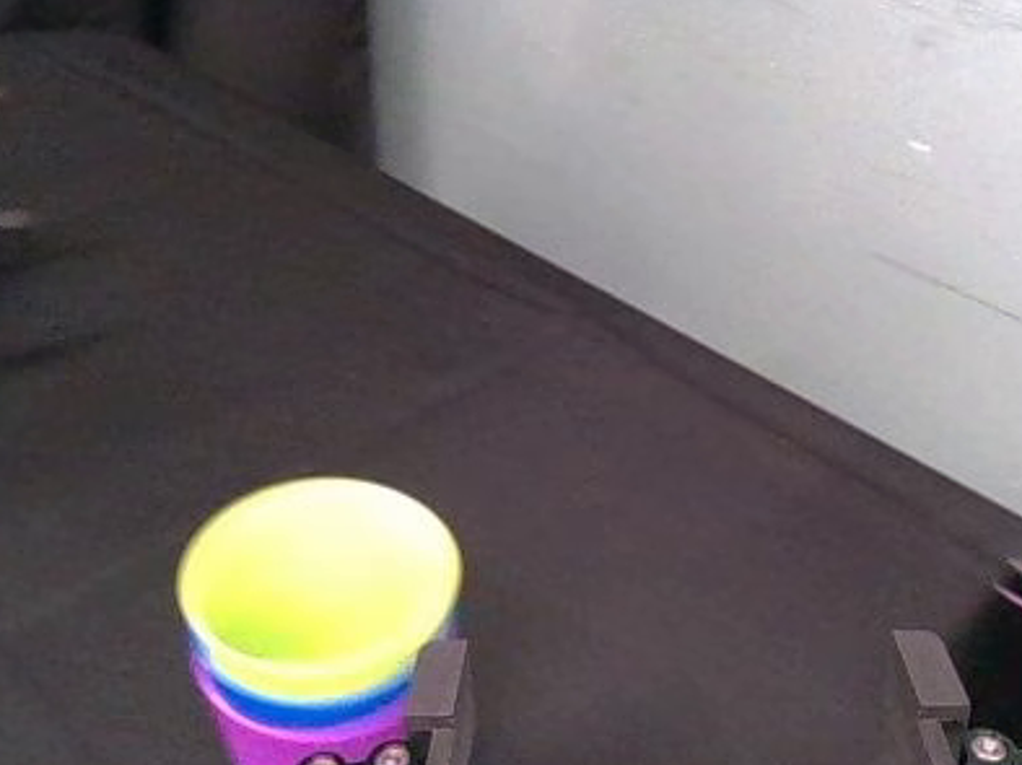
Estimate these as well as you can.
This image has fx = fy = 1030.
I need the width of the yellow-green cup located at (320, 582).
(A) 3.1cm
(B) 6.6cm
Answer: (B) 6.6cm
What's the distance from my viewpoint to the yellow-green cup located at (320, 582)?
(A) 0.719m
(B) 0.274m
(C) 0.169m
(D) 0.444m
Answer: (B) 0.274m
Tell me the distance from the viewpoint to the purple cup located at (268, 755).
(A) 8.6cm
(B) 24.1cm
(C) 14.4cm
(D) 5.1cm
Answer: (B) 24.1cm
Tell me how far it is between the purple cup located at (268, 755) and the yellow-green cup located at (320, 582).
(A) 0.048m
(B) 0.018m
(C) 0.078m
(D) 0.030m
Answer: (A) 0.048m
